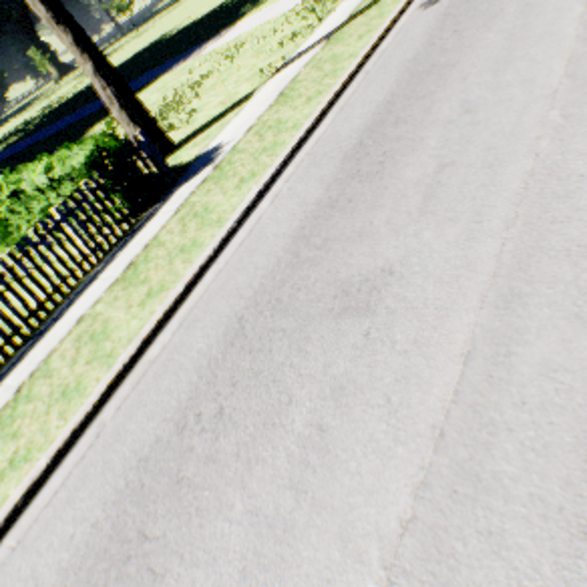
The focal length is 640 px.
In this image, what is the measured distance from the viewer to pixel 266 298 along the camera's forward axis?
7.40 metres

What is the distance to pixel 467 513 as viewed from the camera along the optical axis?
4.14 metres

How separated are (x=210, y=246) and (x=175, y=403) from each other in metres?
2.96

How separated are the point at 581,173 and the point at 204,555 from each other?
4.55m

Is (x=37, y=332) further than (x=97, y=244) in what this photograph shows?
No

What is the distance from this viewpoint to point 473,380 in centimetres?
485

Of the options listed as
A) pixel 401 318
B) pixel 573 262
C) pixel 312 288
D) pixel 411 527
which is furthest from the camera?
pixel 312 288

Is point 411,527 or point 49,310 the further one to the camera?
point 49,310

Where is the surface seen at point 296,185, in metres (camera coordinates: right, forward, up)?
(0.02, 9.42, 1.64)

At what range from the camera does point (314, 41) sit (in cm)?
1566

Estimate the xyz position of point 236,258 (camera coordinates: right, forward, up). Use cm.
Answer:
(-79, 868, 52)

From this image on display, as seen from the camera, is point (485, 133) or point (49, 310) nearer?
point (485, 133)

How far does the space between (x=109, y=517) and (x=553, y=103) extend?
6.23m

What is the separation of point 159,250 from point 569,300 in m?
6.77

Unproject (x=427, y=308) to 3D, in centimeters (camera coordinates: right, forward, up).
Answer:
(114, 572, -9)

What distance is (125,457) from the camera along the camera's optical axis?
6.59 meters

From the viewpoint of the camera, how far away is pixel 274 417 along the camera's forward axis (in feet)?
19.0

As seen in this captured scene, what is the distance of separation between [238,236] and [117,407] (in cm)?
299

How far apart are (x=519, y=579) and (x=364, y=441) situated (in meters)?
1.52

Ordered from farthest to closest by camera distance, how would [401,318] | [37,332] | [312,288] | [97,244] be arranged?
[97,244] → [37,332] → [312,288] → [401,318]

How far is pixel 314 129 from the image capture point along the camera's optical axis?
10.9 m

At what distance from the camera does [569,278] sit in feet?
16.6

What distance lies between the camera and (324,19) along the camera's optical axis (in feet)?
56.0
